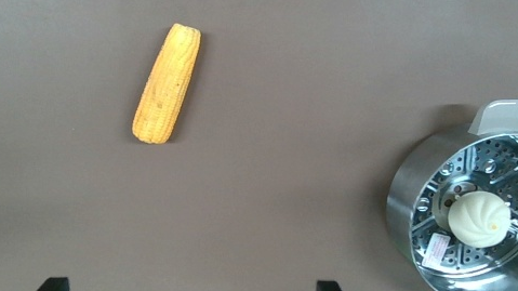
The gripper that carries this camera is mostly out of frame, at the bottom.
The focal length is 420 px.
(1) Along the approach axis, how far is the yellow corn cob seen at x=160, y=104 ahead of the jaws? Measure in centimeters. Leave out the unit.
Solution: 36.6
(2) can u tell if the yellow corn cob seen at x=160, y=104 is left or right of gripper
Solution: left
